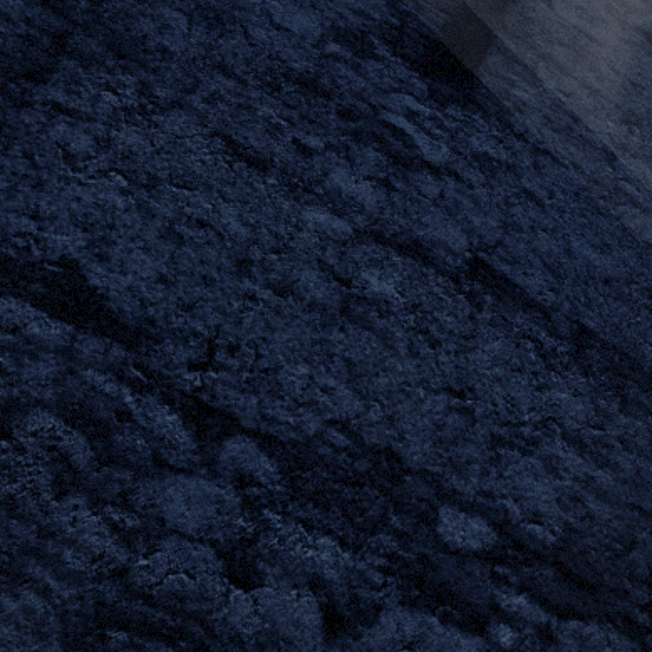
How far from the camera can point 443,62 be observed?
265 centimetres

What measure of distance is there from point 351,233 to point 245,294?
50 centimetres

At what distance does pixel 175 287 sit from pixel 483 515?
129cm

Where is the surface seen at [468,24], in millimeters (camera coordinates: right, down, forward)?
(682, -1420, 2817)

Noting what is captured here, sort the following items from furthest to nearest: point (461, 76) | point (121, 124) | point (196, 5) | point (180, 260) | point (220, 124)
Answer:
point (461, 76) → point (196, 5) → point (220, 124) → point (121, 124) → point (180, 260)

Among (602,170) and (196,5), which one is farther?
(602,170)

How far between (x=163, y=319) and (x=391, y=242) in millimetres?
919

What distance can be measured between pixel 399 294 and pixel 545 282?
2.27ft

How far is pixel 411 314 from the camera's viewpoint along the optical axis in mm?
2022

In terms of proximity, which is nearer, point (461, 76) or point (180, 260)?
point (180, 260)

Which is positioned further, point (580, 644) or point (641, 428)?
point (641, 428)

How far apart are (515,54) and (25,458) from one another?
279 centimetres

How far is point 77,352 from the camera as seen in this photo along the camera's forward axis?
160 cm

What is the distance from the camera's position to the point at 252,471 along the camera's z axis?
160 cm

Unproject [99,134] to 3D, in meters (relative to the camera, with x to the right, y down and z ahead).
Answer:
(-0.77, -0.64, 1.94)

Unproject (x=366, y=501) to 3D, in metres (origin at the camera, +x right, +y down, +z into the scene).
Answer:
(0.13, 0.57, 1.67)

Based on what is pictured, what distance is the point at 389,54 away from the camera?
2.56 m

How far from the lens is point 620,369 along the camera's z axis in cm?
223

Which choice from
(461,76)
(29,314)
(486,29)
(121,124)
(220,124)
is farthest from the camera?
(486,29)

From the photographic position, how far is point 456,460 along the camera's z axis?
5.99 feet

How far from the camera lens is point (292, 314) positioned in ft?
6.14

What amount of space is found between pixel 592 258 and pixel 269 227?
4.75ft

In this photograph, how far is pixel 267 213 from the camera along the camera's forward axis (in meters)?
2.01
